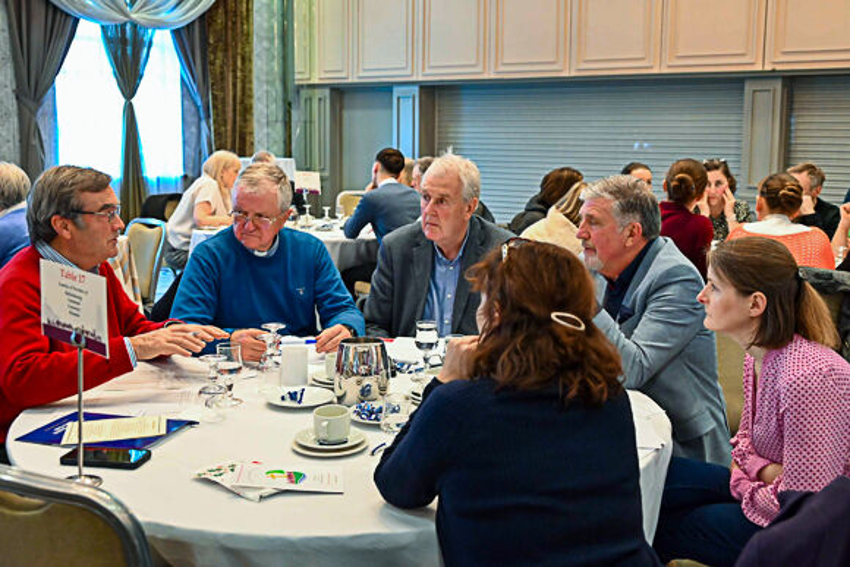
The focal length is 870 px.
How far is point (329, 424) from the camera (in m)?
1.96
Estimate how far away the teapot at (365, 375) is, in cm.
225.4
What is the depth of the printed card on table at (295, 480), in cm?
178.1
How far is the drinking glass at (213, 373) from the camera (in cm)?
217.7
